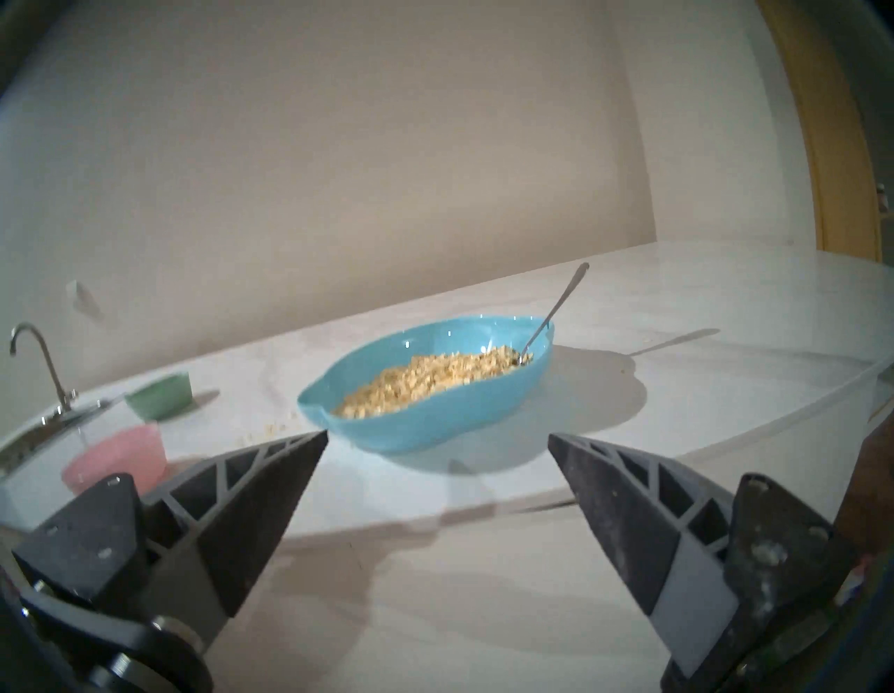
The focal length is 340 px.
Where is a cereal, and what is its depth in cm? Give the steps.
Pixel: (398, 386)
Edges: (337, 407), (509, 347)
Span in the image = sqrt((509 - 337)^2 + (407 - 347)^2) = 182 px
Real span: about 18.5 cm
Distance from the camera = focal length * real span / span in the image = 340 * 18.5 / 182 = 34.6 cm
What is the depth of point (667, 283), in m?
0.47
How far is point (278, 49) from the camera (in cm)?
87.0
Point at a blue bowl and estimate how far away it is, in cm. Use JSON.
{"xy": [458, 410], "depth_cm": 24.4}
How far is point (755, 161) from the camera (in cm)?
63.1
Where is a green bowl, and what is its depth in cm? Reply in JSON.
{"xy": [162, 398], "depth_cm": 51.1}
